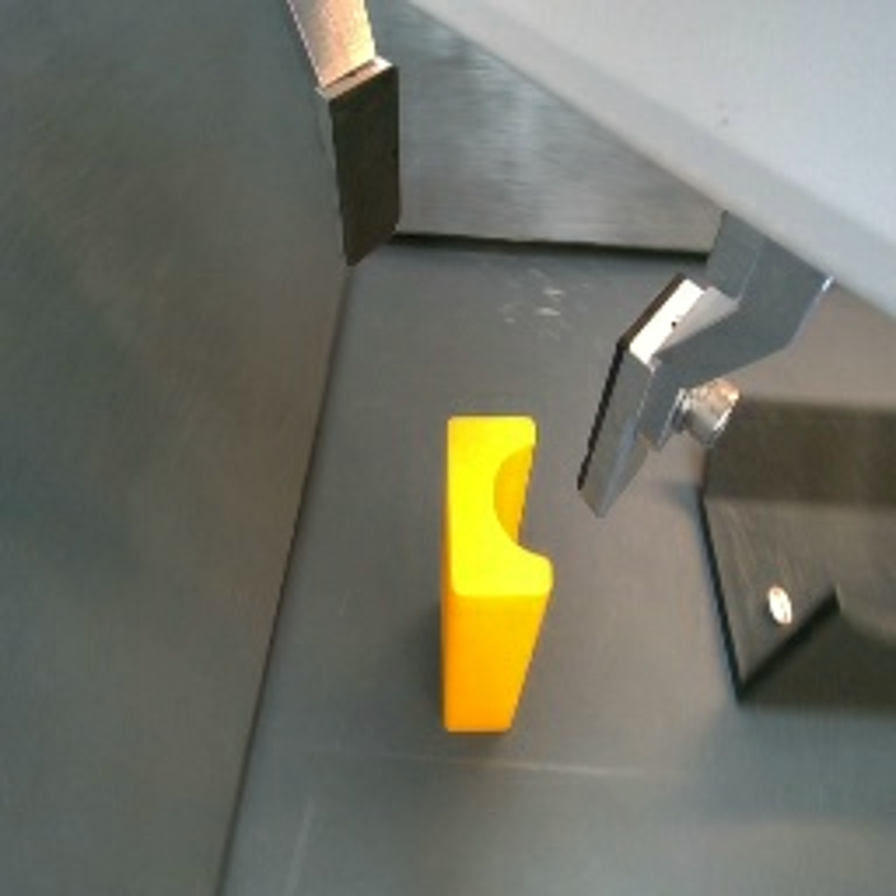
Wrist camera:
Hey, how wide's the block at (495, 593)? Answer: 1.2 in
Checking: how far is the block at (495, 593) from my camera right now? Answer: 6.0 in
